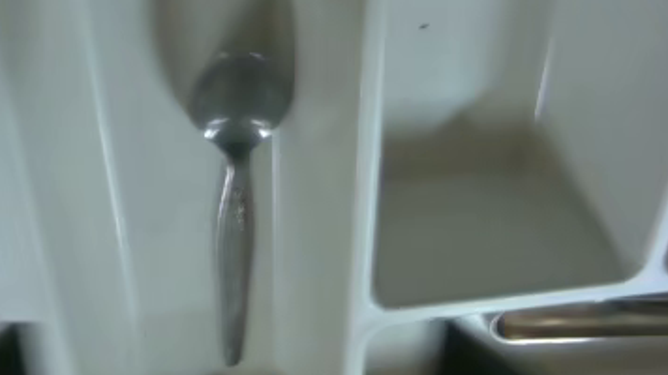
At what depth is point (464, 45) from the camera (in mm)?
185

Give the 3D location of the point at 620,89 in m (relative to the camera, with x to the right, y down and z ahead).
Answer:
(0.073, -0.026, 0.168)

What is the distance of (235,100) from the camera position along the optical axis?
0.173 meters

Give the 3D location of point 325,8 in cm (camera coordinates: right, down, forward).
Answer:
(-0.3, -5.0, 16.7)

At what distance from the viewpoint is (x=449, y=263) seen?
18.0 cm

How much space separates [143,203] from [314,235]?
5.5 centimetres

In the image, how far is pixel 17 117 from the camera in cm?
12.3

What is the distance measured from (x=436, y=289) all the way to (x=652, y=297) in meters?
0.112

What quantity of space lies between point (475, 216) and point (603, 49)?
2.28 inches

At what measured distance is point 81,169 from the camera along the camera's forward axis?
0.550 ft

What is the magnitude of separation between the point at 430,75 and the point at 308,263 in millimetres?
67

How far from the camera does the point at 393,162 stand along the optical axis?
7.79 inches

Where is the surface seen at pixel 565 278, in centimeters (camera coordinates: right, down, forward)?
(6.2, 2.4, 18.1)

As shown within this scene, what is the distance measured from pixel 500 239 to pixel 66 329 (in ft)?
0.406

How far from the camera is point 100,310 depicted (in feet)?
0.611

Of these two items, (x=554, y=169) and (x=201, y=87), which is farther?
(x=554, y=169)

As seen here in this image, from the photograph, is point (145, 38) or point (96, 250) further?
point (96, 250)

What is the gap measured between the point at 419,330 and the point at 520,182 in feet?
0.232

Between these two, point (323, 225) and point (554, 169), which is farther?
point (554, 169)

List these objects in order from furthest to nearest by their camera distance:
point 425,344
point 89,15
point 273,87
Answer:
point 425,344, point 273,87, point 89,15

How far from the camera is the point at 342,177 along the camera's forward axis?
15.6cm

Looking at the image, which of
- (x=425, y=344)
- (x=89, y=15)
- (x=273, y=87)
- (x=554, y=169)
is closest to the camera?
(x=89, y=15)

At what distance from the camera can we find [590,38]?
0.171m
